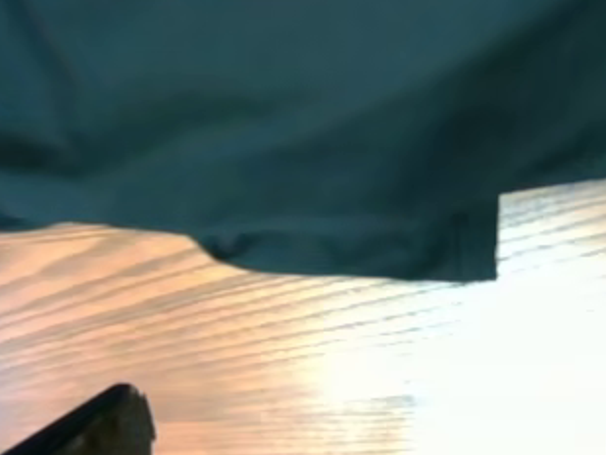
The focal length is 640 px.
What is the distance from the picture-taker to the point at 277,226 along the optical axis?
1.062 ft

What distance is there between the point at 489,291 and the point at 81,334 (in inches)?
9.28

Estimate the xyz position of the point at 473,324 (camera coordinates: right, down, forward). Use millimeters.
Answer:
(87, 49, 319)

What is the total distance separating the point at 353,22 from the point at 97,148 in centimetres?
14.8

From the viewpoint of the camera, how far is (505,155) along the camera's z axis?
286 millimetres

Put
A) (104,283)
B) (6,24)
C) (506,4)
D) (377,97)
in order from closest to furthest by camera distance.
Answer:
(506,4)
(377,97)
(6,24)
(104,283)

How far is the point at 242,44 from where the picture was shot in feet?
0.994

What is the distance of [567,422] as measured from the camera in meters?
0.322

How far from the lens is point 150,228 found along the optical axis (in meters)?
0.342

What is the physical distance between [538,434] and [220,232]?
197 millimetres

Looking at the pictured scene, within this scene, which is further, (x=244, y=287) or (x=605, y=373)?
(x=244, y=287)

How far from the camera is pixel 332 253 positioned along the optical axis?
1.061 feet

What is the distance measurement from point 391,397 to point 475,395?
4.5 cm

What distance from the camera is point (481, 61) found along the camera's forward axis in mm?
276

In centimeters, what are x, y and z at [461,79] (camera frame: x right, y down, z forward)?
(7.3, -6.8, 28.1)

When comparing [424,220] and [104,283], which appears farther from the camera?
[104,283]

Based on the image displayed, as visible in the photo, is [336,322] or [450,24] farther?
[336,322]

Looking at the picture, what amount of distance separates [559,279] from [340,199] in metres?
0.114

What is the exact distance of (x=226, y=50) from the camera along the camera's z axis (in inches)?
12.05

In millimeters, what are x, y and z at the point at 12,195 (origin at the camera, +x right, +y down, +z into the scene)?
(-151, -18, 354)

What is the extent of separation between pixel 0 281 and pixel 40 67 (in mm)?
133

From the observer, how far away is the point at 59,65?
33.2 centimetres

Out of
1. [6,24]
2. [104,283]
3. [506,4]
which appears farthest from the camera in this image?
[104,283]
